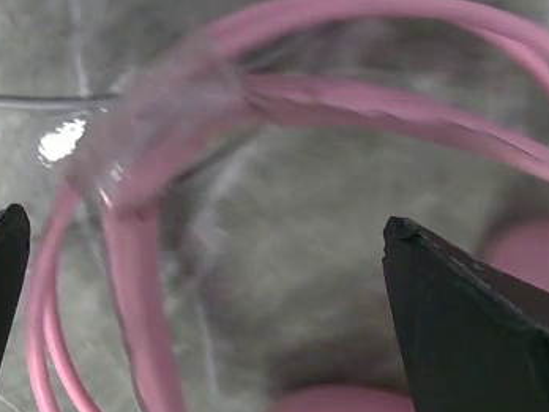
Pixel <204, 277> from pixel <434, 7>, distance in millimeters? Close to 122 mm.
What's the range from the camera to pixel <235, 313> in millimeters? Roughly 239 mm from the viewpoint.
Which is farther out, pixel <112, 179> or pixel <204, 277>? I'd go with pixel <204, 277>.
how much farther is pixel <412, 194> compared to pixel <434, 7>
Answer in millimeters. Something like 50 mm.
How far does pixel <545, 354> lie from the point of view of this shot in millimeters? I'd say 81 mm.
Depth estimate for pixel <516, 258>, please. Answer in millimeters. Approximately 209 mm.
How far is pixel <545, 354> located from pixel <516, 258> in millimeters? Close to 135 mm.
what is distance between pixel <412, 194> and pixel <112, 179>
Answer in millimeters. Straight line: 112 mm.
